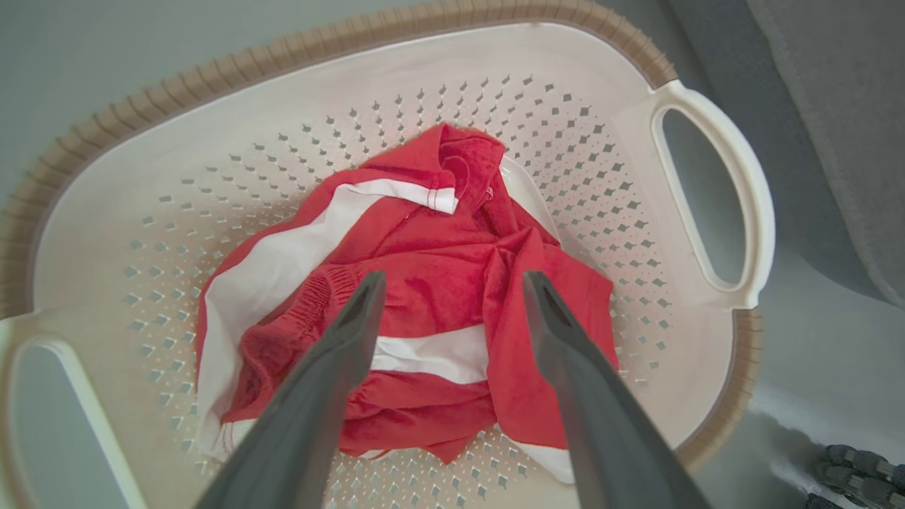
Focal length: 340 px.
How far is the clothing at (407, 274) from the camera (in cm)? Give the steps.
Actual size ≈ 20.1 cm
Edges: (405, 446), (409, 142)
Size in the image = √((409 − 405)² + (446 − 142)²) = 304 px
Depth = focal length × actual size / size in the image = 340 × 20.1 / 304 = 22.5 cm
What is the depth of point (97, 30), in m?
0.230
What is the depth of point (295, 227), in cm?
21.3
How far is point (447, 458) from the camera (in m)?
0.225
